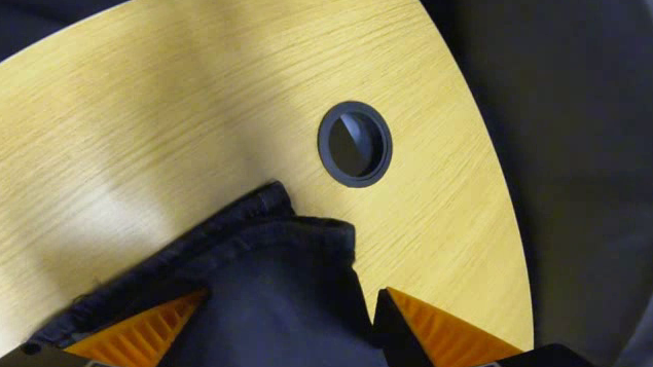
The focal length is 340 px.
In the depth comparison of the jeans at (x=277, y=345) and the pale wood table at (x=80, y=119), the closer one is the pale wood table.
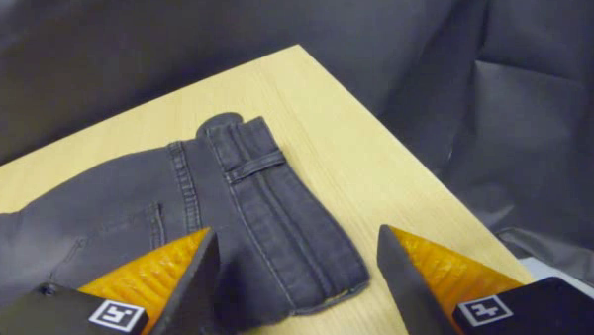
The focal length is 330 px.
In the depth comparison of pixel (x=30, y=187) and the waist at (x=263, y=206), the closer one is the waist at (x=263, y=206).
